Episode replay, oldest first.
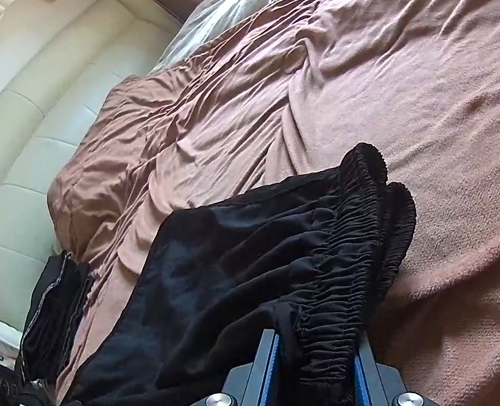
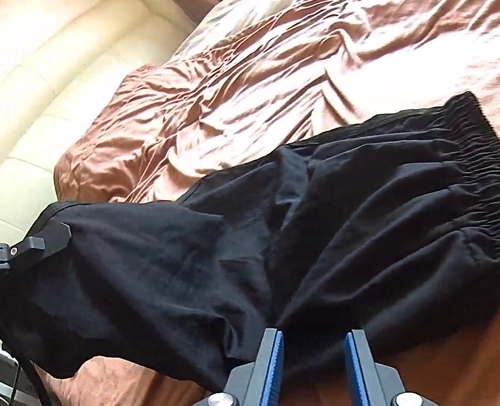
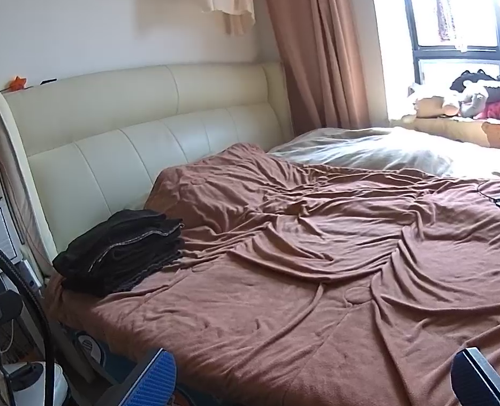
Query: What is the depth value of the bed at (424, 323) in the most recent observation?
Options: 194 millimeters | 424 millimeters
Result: 424 millimeters
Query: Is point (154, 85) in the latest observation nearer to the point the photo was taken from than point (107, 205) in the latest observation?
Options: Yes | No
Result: No
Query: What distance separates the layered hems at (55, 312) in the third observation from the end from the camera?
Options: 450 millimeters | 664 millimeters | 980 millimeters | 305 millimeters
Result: 664 millimeters
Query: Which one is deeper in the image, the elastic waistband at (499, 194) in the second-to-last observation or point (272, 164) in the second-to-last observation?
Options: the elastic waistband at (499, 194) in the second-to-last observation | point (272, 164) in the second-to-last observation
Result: point (272, 164) in the second-to-last observation
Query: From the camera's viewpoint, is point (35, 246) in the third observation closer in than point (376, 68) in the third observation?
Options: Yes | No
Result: Yes
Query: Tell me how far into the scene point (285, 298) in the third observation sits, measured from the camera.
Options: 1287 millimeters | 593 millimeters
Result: 593 millimeters
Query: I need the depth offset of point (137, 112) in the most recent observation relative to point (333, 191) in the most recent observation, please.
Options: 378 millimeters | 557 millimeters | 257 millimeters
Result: 257 millimeters
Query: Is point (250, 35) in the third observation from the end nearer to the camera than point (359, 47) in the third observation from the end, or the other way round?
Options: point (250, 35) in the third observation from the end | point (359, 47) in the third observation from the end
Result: point (359, 47) in the third observation from the end
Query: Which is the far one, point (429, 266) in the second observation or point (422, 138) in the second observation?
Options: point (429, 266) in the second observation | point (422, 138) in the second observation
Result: point (422, 138) in the second observation
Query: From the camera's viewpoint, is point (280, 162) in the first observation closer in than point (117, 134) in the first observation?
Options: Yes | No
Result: Yes
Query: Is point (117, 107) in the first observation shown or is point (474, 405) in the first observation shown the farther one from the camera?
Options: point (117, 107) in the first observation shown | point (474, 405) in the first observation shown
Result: point (117, 107) in the first observation shown
